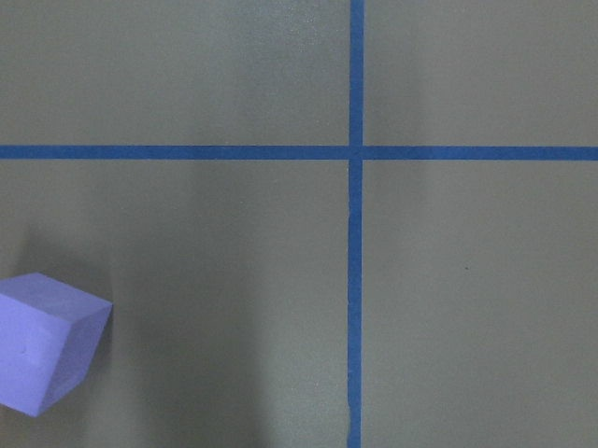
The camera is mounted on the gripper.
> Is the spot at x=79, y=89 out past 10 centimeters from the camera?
yes
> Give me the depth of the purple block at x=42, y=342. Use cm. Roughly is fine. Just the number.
25
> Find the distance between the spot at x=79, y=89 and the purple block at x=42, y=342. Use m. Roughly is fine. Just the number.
0.18
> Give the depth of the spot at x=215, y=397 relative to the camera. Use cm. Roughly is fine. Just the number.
32
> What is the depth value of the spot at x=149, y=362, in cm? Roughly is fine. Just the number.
32
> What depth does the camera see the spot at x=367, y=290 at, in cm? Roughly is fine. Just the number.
32
